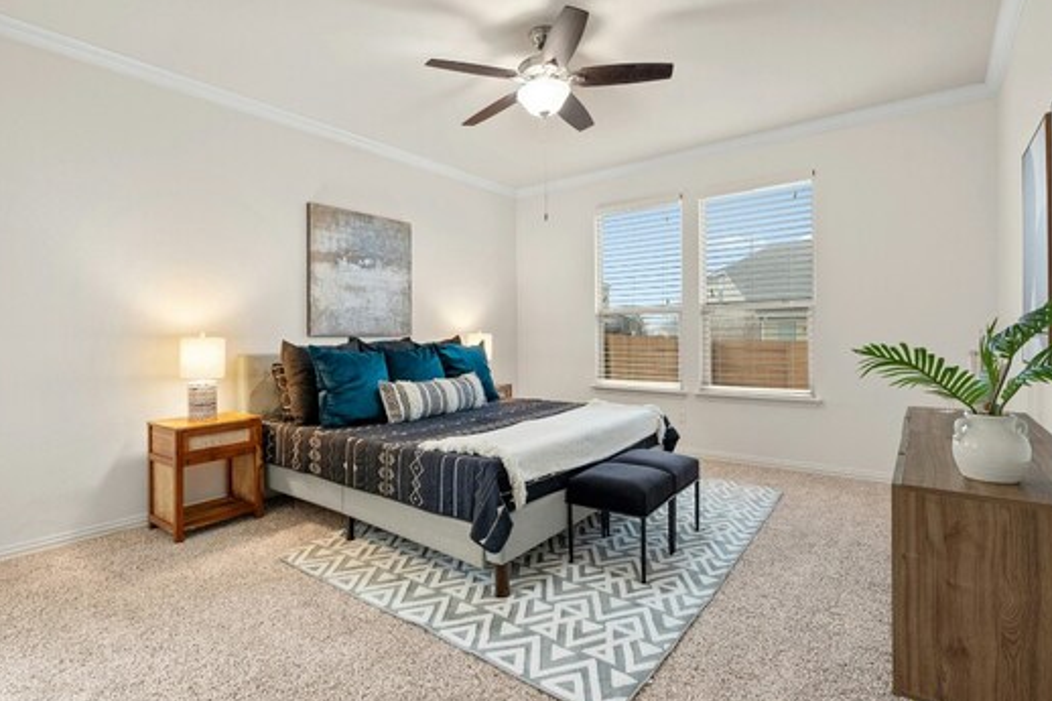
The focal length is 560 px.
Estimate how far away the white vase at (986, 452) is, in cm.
144.9
